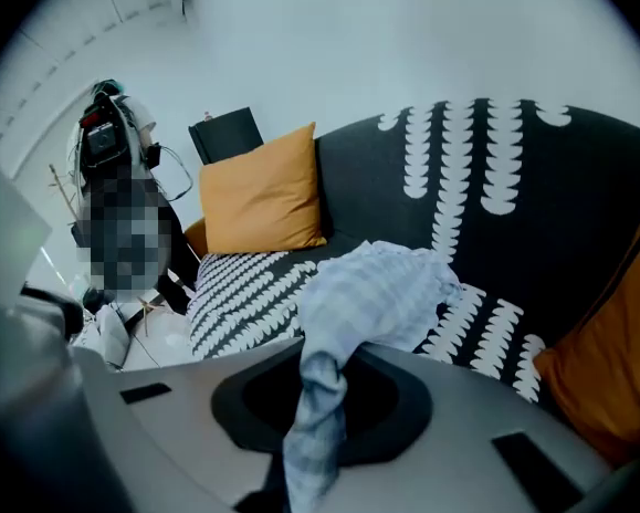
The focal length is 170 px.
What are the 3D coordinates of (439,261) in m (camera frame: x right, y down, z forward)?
(0.204, 0.008, 0.251)

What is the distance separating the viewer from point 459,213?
203 mm

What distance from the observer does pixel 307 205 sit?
0.47m

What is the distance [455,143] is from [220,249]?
28.25 inches

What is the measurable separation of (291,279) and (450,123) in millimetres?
427

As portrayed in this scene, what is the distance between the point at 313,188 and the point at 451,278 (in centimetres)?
40.7

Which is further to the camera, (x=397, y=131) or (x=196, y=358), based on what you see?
(x=196, y=358)

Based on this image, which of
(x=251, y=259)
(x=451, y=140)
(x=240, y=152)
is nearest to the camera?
(x=451, y=140)

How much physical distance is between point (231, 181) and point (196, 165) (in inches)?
44.46

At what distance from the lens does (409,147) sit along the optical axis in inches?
9.34

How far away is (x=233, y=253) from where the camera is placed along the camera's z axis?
25.63 inches

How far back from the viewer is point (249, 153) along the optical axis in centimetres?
49.5

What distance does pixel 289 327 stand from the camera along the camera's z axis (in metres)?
0.30

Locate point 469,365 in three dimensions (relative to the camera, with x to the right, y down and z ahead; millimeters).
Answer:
(187, 138, 145)

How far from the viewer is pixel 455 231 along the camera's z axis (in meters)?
0.22

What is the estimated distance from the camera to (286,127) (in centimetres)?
62.5

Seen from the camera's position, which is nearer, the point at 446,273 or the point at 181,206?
the point at 446,273
